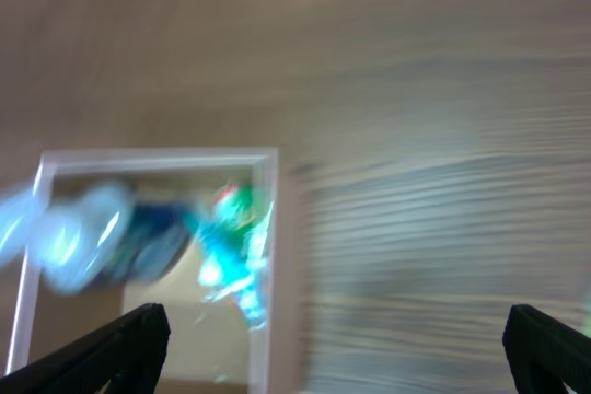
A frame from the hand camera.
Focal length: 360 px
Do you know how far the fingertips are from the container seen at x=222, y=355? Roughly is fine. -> ~11in
